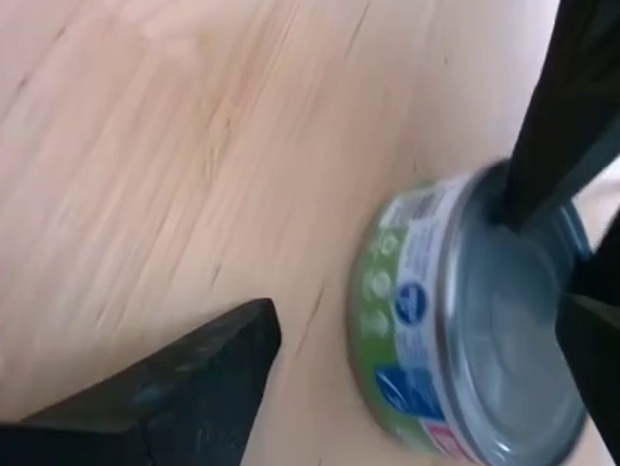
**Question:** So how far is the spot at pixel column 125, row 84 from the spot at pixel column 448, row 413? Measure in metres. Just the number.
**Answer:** 0.094

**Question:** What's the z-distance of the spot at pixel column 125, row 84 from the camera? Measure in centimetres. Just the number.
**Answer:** 9.5

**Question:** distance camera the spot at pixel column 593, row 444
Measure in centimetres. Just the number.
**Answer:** 20.2

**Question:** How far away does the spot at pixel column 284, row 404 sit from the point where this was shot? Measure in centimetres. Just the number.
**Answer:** 10.8

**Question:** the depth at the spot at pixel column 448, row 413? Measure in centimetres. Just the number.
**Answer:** 10.3

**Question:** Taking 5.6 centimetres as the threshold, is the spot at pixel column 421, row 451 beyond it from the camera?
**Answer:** yes

